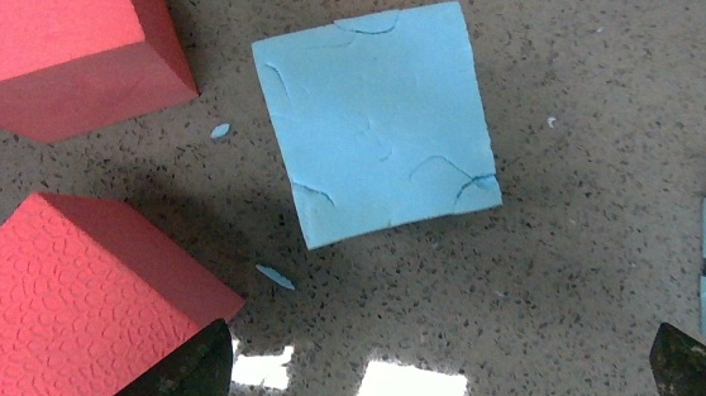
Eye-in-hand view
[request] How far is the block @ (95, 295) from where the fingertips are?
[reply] roughly 3.7 inches
